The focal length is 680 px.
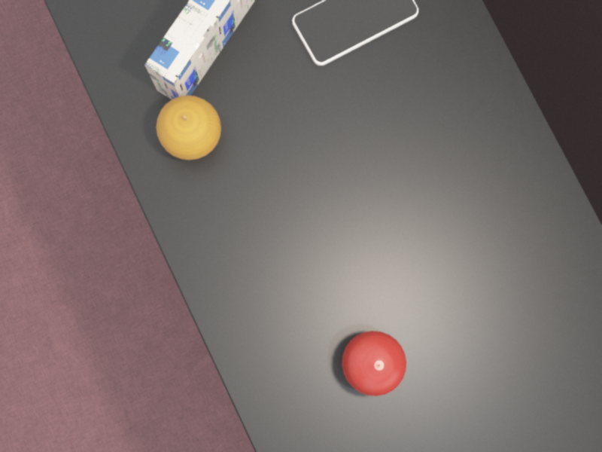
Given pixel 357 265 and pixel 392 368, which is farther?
pixel 357 265

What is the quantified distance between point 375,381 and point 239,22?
1.557 feet

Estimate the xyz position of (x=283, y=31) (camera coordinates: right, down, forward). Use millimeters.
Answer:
(-23, -250, 878)

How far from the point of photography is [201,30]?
2.544 ft

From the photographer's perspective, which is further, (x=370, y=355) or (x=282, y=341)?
(x=282, y=341)

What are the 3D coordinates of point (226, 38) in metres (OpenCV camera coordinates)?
(-0.093, -0.236, 0.860)

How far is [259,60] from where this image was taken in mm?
871

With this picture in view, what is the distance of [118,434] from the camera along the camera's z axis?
62.38 inches

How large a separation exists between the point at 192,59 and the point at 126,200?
0.93 metres

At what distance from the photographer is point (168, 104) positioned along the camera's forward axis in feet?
2.62

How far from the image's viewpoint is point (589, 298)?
33.75 inches

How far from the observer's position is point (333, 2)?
0.88 meters

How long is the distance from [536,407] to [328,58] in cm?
50.4

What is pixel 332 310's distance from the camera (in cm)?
83.8

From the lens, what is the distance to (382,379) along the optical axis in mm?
765

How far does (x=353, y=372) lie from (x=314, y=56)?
39.4 cm

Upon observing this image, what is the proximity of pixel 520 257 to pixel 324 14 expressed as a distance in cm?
39.5

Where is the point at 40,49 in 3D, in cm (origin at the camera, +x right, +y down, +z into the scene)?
(-64.2, -43.4, 168.4)

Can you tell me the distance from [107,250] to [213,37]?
3.101 feet

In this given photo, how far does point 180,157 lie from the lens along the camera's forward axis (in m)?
0.81
